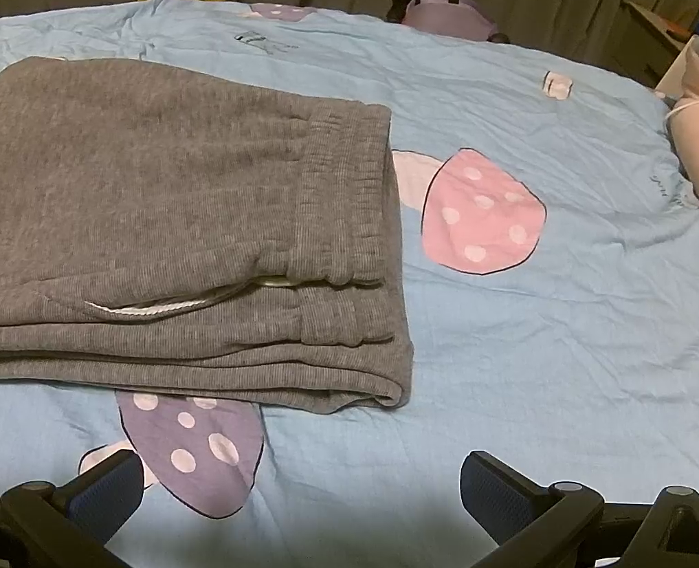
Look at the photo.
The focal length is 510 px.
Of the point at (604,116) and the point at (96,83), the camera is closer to the point at (96,83).
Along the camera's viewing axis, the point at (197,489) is 9.1 in out.
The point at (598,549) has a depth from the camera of 3.0 in.
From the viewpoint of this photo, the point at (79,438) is 9.1 in away.
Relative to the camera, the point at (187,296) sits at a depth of 9.5 in.
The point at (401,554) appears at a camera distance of 9.1 in.
